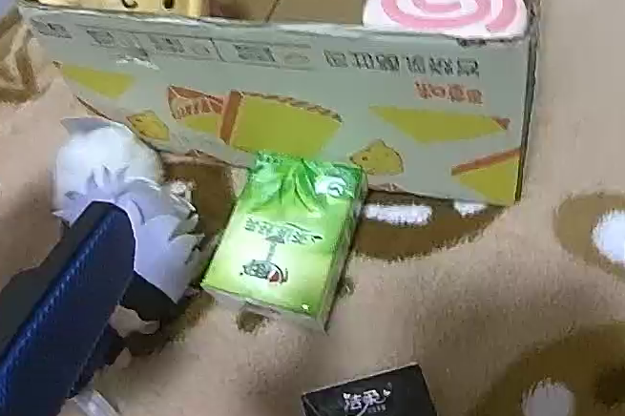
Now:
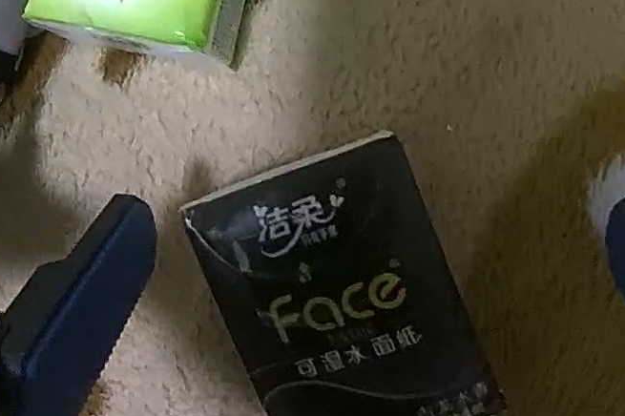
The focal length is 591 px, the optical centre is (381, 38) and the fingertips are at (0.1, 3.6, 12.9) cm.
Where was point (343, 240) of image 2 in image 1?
[388, 412]
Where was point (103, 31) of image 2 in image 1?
[256, 301]
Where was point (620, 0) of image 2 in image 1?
[548, 300]
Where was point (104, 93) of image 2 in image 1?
[238, 336]
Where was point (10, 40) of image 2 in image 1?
[177, 294]
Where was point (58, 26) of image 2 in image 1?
[224, 293]
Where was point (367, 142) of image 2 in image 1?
[403, 367]
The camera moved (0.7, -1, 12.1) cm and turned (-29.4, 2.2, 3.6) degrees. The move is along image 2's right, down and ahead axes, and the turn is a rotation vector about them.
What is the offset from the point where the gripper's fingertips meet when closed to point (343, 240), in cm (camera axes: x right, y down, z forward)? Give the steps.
Same point in image 1: (388, 412)
Lens distortion: too large to triangulate
Estimated depth ≈ 10.6 cm
Right of the camera ≈ -0.7 cm
Down from the camera ≈ 3.8 cm
From the fingertips = (right, down, depth) - fingertips = (-0.7, 3.8, 10.6) - (0.1, 3.6, 12.9) = (-0.8, 0.2, -2.3) cm
If I closed now, would that point be between the fingertips? yes
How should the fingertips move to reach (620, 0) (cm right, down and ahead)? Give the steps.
Same point in image 1: (548, 300)
Lens distortion: too large to triangulate
Estimated depth ≈ 13.5 cm
Right of the camera ≈ 5.8 cm
Down from the camera ≈ -0.9 cm
From the fingertips = (right, down, depth) - fingertips = (5.8, -0.9, 13.5) - (0.1, 3.6, 12.9) = (5.7, -4.5, 0.6) cm
If I closed now, would that point be between the fingertips? no
